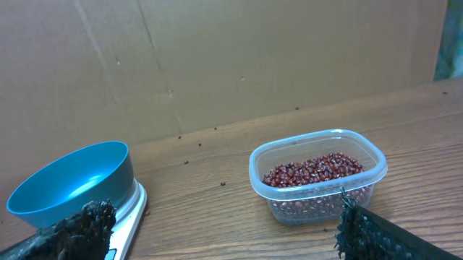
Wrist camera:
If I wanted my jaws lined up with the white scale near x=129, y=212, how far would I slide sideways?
left by 155 millimeters
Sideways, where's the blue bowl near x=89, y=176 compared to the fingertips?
left by 259 millimeters
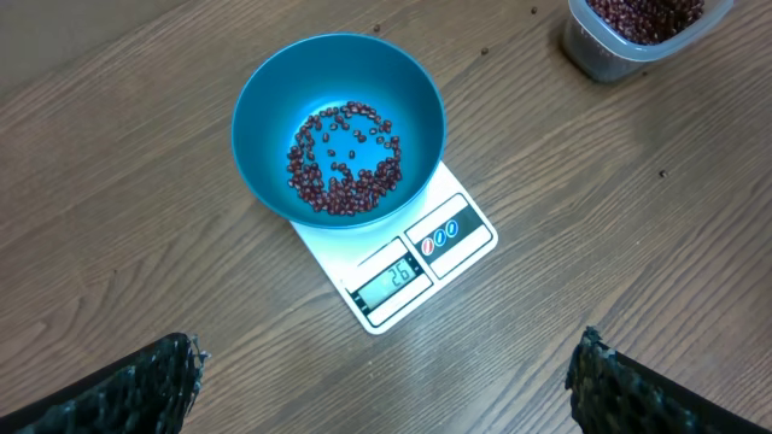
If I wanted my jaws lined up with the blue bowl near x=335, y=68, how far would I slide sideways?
left by 46 millimeters
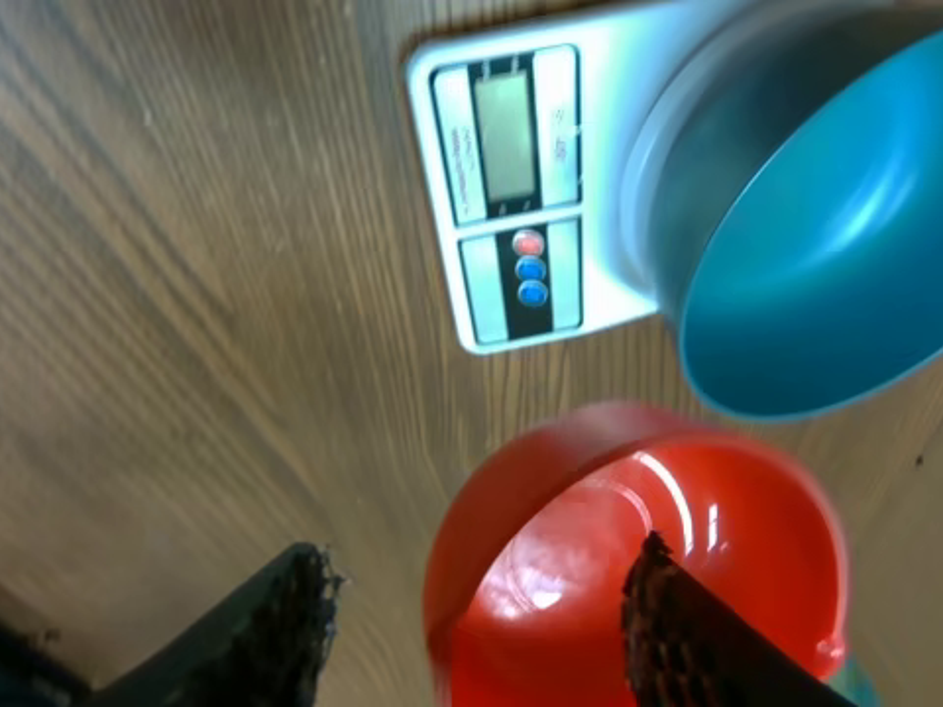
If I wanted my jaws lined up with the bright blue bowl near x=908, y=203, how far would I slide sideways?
right by 192 millimeters
